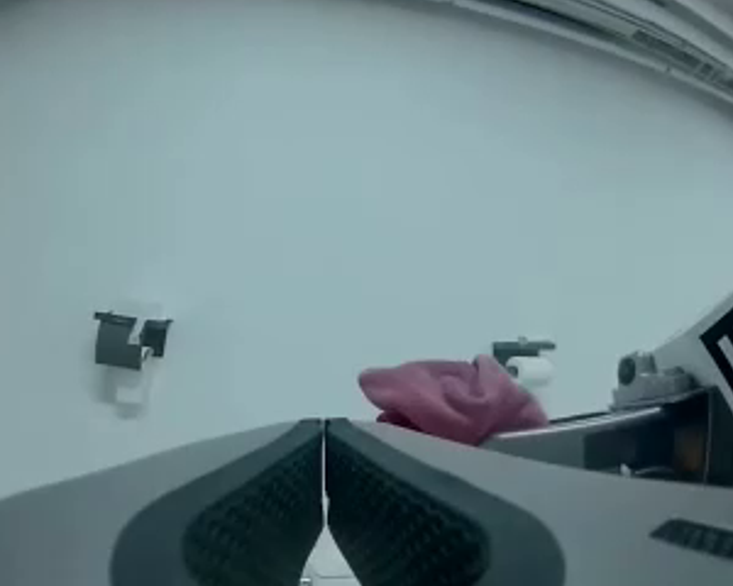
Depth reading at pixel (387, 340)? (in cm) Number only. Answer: 106.3
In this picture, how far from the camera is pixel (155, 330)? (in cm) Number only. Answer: 89.2
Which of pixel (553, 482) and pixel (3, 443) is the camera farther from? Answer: pixel (3, 443)
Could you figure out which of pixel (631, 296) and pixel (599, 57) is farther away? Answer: pixel (599, 57)
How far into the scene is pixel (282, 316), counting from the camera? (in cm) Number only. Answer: 101.2
